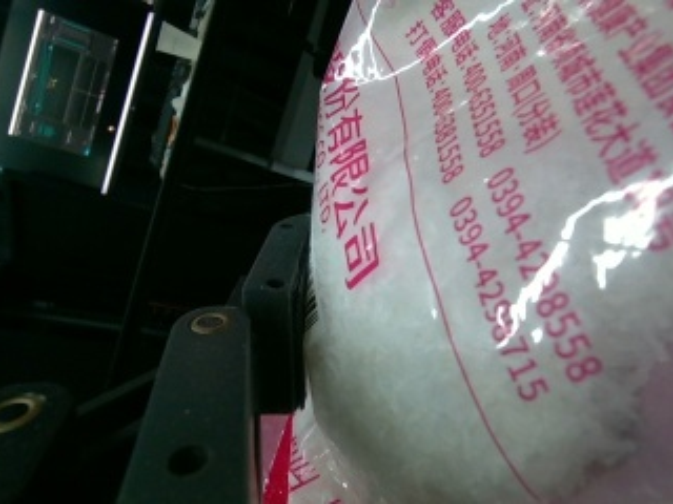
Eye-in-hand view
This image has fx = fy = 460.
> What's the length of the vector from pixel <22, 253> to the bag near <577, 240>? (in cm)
217.1 cm
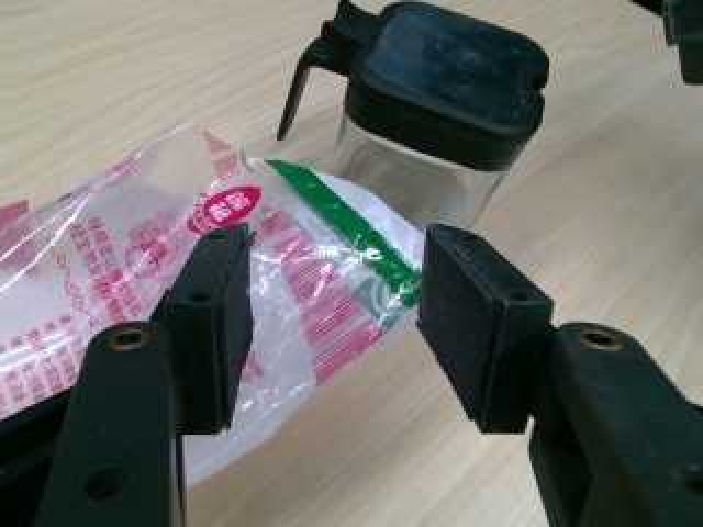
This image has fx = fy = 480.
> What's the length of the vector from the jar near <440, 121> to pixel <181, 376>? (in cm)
13.3 cm
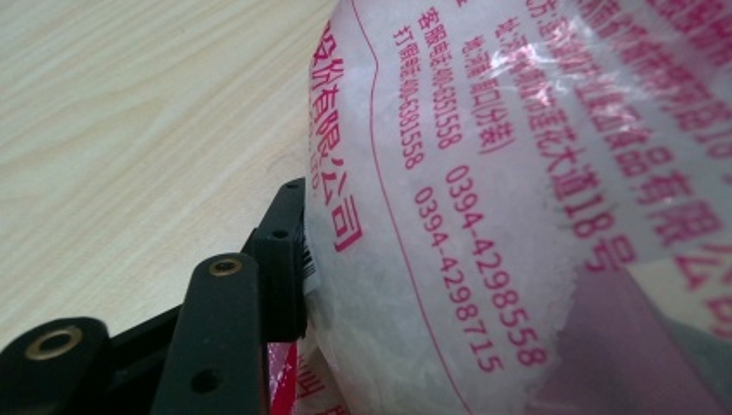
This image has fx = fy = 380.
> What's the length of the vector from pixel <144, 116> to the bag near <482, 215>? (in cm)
14.7 cm
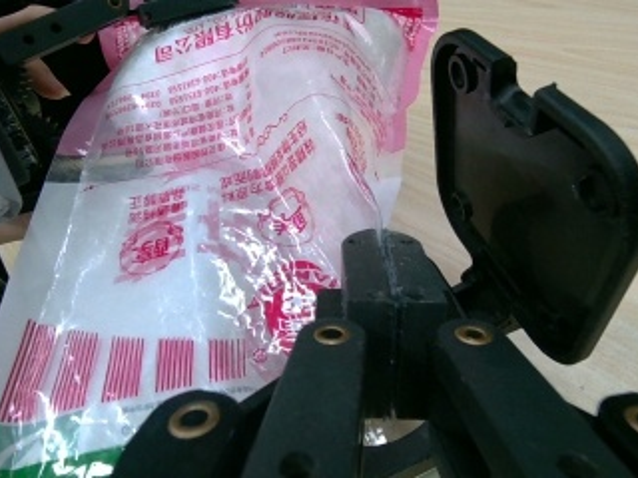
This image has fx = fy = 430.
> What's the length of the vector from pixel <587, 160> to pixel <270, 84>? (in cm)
11.4 cm
